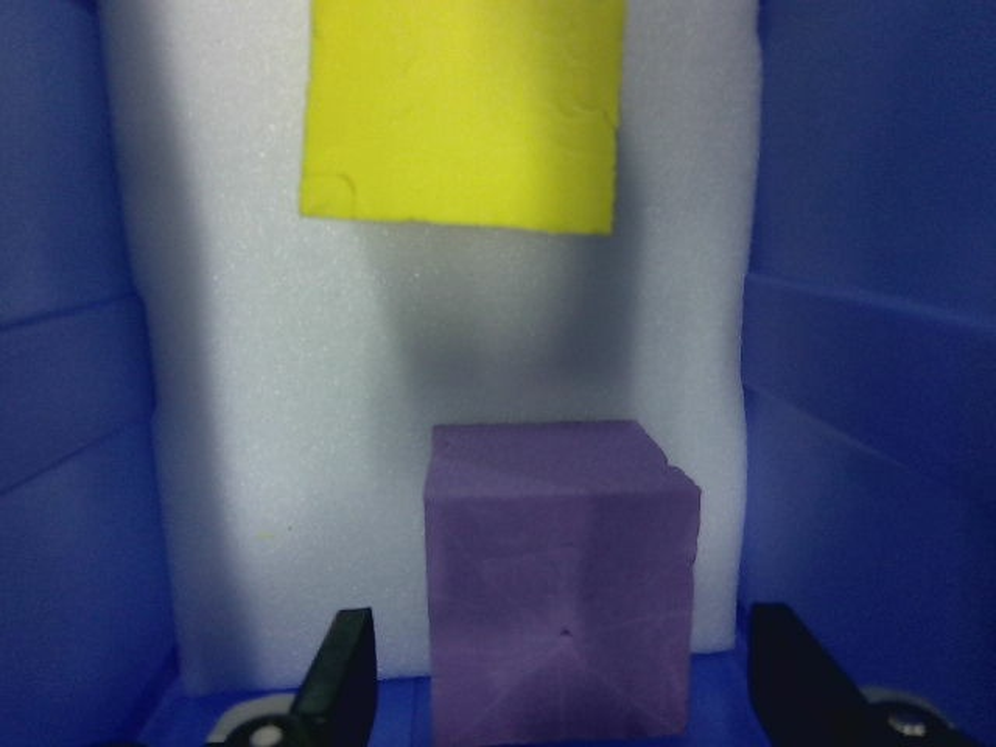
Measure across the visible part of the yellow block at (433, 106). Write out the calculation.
Actual size ≈ 5.8 cm
Opposite edges: (307, 99), (617, 118)
Size in pixels = sqrt((617 - 307)^2 + (118 - 99)^2) = 311 px
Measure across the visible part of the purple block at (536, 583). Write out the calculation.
Actual size ≈ 5.7 cm
Opposite edges: (428, 587), (692, 579)
Size in pixels = sqrt((692 - 428)^2 + (587 - 579)^2) = 264 px
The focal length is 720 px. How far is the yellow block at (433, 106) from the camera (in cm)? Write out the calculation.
Distance from the camera = focal length * actual size / size in pixels = 720 * 5.8 / 311 = 13.4 cm
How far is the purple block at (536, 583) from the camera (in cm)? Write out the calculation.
Distance from the camera = focal length * actual size / size in pixels = 720 * 5.7 / 264 = 15.5 cm
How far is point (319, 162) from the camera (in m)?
0.134
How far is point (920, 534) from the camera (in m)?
0.139
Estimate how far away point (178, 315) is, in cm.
19.8
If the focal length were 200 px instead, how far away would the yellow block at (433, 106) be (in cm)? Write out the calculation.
Distance from the camera = focal length * actual size / size in pixels = 200 * 5.8 / 311 = 3.7 cm
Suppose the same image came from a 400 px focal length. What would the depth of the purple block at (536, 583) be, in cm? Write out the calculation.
Distance from the camera = focal length * actual size / size in pixels = 400 * 5.7 / 264 = 8.6 cm
